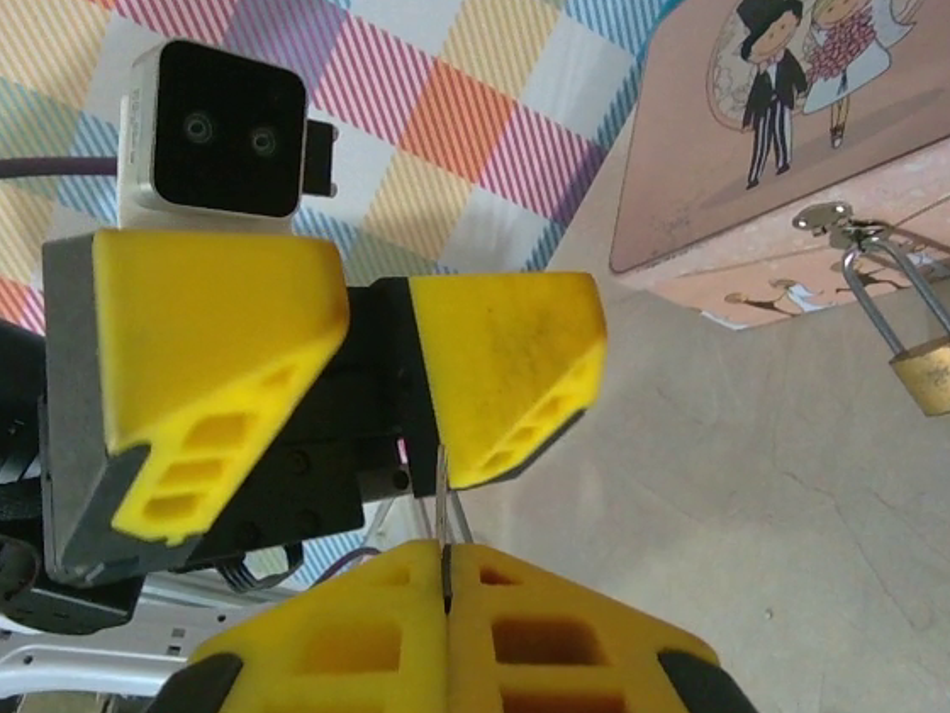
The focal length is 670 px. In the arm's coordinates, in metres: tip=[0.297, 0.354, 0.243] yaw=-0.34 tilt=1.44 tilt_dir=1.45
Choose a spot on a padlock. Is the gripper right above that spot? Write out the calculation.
Padlock: at (937, 370)
Spot straight below the gripper: right of the image
Offset right in the image ≈ 0.017 m (measured in the arm's xy plane; from this camera angle, the point appears left of the landing spot)
Offset up in the image ≈ 0.131 m
Image right, in the arm's axes = (cos(yaw), sin(yaw)) = (cos(-0.34), sin(-0.34)) = (0.943, -0.333)
Image up, in the arm's axes = (-sin(yaw), cos(yaw)) = (0.333, 0.943)
Move = offset right * image right + offset up * image up = 0.017 * (0.943, -0.333) + 0.131 * (0.333, 0.943) = (0.060, 0.118) m
Target = tip + move = (0.297, 0.354) + (0.060, 0.118) = (0.357, 0.472) m
Length of the move = sqrt(0.060^2 + 0.118^2) = 0.132 m
Lined up (within 0.02 m)? 0.132 >= 0.02, so no
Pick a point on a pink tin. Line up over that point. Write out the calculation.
Pink tin: at (784, 107)
Spot straight below the gripper: right of the image
Offset right in the image ≈ 0.052 m (measured in the arm's xy plane; from this camera angle, the point appears left of the landing spot)
Offset up in the image ≈ 0.226 m
Image right, in the arm's axes = (cos(yaw), sin(yaw)) = (cos(-0.34), sin(-0.34)) = (0.943, -0.333)
Image up, in the arm's axes = (-sin(yaw), cos(yaw)) = (0.333, 0.943)
Move = offset right * image right + offset up * image up = 0.052 * (0.943, -0.333) + 0.226 * (0.333, 0.943) = (0.124, 0.196) m
Target = tip + move = (0.297, 0.354) + (0.124, 0.196) = (0.421, 0.550) m
Length of the move = sqrt(0.124^2 + 0.196^2) = 0.232 m
Lined up to begin with (within 0.02 m)? 0.232 >= 0.02, so no
